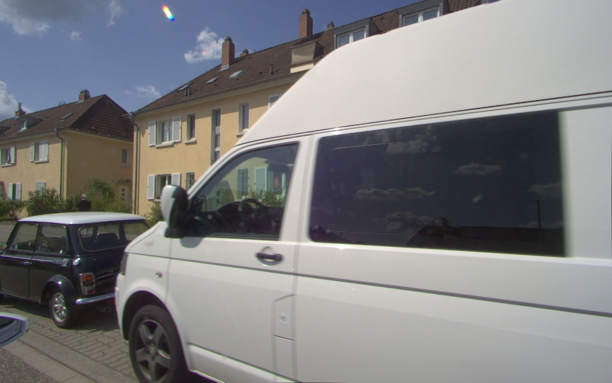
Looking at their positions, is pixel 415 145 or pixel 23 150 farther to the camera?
pixel 23 150

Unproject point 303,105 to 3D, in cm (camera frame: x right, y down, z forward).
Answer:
(-2, -56, 198)

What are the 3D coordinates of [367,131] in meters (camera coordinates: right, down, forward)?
(0.32, -0.32, 1.61)

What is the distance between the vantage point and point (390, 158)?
1.63 meters

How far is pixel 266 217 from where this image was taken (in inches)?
98.0

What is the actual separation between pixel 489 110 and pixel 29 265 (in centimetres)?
514

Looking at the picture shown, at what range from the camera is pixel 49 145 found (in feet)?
75.0

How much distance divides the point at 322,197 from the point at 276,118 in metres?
0.70

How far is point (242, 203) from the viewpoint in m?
2.42

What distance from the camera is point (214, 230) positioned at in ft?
7.57

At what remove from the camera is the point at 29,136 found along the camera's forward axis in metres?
24.0

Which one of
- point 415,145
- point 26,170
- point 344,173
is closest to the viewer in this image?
point 415,145

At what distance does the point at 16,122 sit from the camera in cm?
3120

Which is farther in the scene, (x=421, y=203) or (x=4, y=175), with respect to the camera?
(x=4, y=175)

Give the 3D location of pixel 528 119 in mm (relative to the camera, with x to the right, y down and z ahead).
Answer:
(955, -320, 1349)

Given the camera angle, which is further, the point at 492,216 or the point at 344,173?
the point at 344,173

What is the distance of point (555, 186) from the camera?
3.98ft

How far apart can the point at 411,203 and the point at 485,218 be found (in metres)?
0.33

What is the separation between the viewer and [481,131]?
141cm

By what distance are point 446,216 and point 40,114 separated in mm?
40350

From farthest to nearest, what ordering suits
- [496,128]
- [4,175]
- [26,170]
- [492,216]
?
1. [4,175]
2. [26,170]
3. [496,128]
4. [492,216]

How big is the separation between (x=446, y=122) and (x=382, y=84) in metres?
0.42

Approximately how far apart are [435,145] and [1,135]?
39.1 meters
